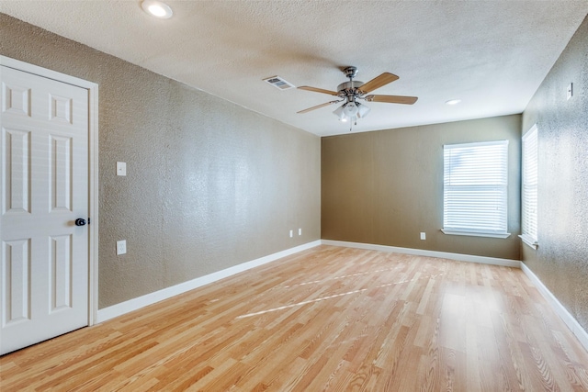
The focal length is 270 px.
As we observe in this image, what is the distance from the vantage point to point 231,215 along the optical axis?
372cm

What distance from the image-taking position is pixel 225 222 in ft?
11.9

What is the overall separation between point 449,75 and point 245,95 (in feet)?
7.65

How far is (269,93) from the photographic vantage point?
3.33 metres

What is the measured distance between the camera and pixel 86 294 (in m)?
2.28

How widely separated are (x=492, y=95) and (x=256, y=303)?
3.77m

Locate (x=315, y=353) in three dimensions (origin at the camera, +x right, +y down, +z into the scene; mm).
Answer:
(151, 1105, 1879)

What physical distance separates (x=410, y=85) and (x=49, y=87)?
339cm

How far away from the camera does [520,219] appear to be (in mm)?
4137

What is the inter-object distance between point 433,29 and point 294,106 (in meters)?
2.09

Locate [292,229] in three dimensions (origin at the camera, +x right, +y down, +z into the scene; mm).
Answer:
(-26, 637, 5035)

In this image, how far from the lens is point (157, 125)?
9.26 ft

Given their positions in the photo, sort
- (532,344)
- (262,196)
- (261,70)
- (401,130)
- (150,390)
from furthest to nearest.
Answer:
(401,130)
(262,196)
(261,70)
(532,344)
(150,390)

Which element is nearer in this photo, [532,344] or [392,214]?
[532,344]

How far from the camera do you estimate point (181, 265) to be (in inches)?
120

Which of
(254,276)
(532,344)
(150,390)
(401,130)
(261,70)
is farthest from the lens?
(401,130)

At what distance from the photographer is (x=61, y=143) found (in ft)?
7.04

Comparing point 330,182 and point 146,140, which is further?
point 330,182

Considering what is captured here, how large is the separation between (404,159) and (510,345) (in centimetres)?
356

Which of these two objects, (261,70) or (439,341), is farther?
(261,70)

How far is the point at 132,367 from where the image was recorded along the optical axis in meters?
1.72

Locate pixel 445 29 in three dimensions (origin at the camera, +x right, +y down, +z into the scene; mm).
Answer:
(1130, -1243, 2010)

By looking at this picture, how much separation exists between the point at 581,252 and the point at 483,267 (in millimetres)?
2321
